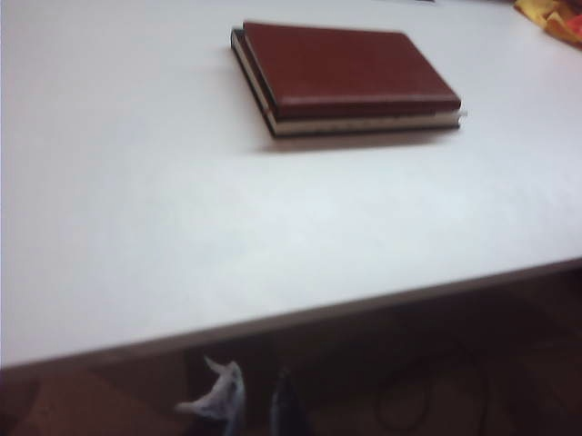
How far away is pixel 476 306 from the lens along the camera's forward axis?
1298 mm

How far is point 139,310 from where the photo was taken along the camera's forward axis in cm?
27.3

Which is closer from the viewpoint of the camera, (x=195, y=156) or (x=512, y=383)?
(x=195, y=156)

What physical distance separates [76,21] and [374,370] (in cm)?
98.4

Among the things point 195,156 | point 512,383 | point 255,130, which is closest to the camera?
point 195,156

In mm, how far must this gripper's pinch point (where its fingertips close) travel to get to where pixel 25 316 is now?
225

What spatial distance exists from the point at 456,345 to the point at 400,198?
0.945m

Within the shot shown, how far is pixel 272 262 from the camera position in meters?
0.320

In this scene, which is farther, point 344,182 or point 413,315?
point 413,315

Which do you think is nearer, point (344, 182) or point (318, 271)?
point (318, 271)

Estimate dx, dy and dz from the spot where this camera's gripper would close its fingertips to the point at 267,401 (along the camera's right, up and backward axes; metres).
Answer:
(-0.064, -0.390, -0.878)

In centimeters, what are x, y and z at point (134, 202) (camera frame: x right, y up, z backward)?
(-13.0, 1.4, -32.8)

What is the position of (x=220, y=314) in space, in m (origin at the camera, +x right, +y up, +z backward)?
(-0.054, -0.066, -0.283)

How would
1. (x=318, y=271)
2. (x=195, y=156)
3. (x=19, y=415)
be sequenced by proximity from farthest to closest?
(x=19, y=415)
(x=195, y=156)
(x=318, y=271)

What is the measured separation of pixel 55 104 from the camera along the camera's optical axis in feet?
1.238

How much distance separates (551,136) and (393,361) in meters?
0.753

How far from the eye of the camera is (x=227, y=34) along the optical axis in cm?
52.6

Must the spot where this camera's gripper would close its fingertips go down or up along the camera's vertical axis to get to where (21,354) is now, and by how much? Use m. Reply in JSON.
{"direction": "down", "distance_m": 0.041}

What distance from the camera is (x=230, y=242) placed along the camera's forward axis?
0.324m

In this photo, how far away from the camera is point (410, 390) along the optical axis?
42.27 inches

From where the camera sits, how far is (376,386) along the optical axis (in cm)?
105.8

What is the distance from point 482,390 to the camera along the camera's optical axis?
1.120 metres

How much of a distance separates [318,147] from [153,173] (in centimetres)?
16.5

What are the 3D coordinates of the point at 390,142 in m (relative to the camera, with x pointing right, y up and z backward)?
(0.102, 0.086, -0.459)

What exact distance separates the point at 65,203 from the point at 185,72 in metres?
0.213

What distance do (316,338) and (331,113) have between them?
81.0 cm

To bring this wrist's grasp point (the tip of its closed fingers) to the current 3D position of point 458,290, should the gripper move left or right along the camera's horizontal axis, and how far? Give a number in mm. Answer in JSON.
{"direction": "right", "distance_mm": 149}
